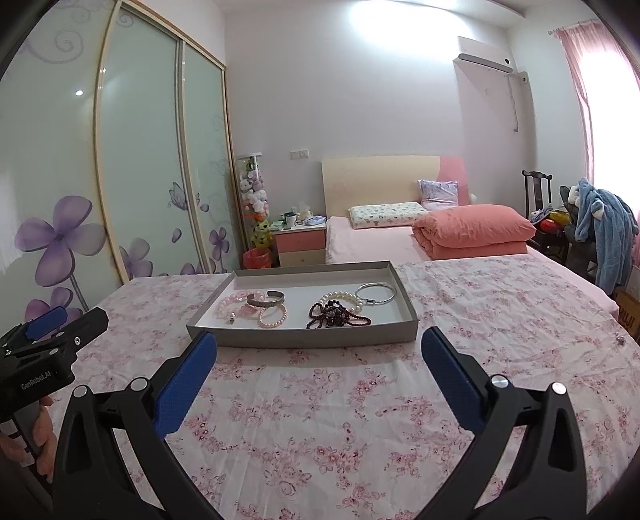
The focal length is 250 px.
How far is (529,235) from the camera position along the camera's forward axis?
1.038m

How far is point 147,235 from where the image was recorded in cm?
111.0

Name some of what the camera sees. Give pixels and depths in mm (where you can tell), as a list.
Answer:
- pink pearl bracelet [273, 316]
- white pearl bracelet [343, 296]
- pink bead bracelet [231, 305]
- shallow grey box [304, 338]: 300 mm
- floral pink cloth [360, 420]: 198 mm
- silver bangle [375, 294]

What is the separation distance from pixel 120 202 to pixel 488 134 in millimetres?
3222

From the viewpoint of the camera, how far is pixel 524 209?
87.09 inches

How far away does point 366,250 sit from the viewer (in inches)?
58.48

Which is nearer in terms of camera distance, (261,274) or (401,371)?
(401,371)

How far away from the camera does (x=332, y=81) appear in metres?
1.944

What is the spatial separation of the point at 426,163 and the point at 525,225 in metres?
1.318

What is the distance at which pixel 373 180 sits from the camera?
220.7 cm

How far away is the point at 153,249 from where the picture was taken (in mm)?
1154

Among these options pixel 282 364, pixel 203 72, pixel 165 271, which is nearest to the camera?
pixel 282 364

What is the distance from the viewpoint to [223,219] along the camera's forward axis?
206.1cm

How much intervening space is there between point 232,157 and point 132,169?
1379 millimetres

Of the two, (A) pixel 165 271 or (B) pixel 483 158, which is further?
(B) pixel 483 158

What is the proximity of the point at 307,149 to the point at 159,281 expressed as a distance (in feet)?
6.545

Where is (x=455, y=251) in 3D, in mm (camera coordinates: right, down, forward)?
(721, -43, 1175)

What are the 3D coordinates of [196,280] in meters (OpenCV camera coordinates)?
(-0.308, 0.052, 0.560)
